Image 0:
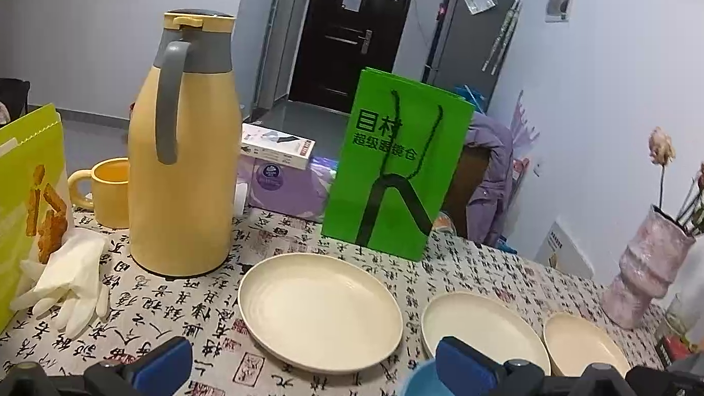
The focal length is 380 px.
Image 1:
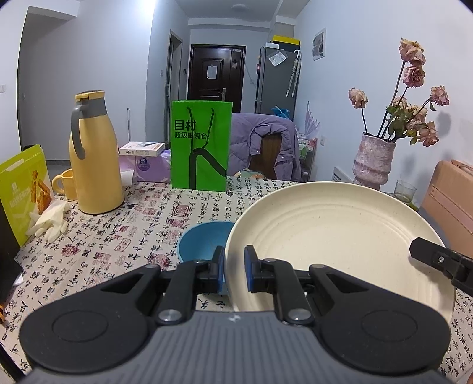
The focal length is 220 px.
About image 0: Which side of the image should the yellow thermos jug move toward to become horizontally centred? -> right
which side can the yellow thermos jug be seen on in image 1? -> left
